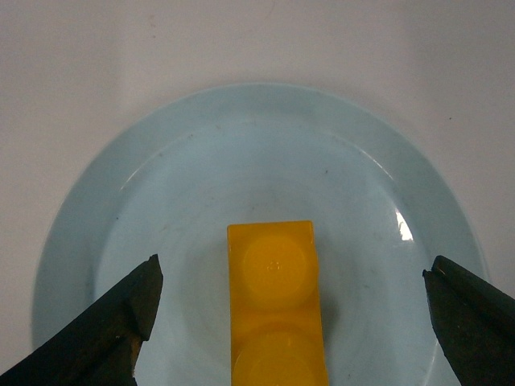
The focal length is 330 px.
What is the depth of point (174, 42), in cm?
17.9
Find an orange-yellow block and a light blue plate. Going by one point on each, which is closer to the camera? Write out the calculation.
Orange-yellow block: at (276, 322), depth ≈ 9.6 cm
Light blue plate: at (244, 153), depth ≈ 15.9 cm
Comparison: 9.6 < 15.9
Closer: orange-yellow block
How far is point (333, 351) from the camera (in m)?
0.138
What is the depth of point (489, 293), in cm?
7.6
